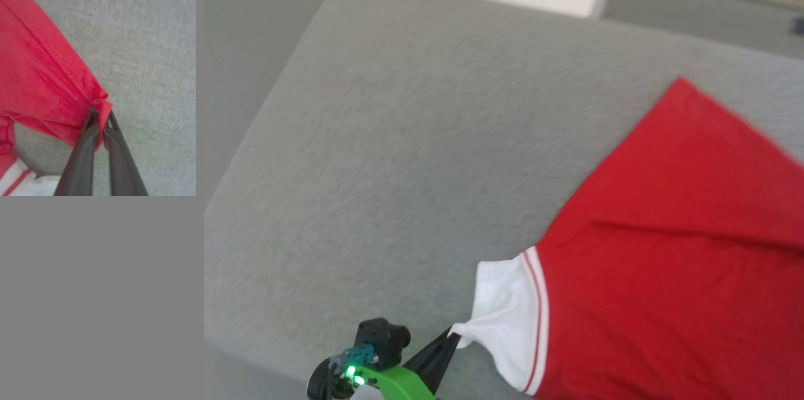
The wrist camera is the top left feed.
Camera distance of the red hem located at column 102, row 104, in mm? Answer: 93
Distance of the point at column 190, row 135 from the lens, in mm? Answer: 118
Any idea how far the red hem located at column 102, row 104 is from the point at column 55, row 146, in mm? Answer: 47
What's the distance from my viewpoint to the point at column 129, row 50, in mm? Answer: 101
Measure the straight-line distance from the point at column 18, row 44 to the point at column 69, row 17. Use mm. Answer: 39
In this picture, how far from the camera is the point at column 173, row 33, in mm? Answer: 106
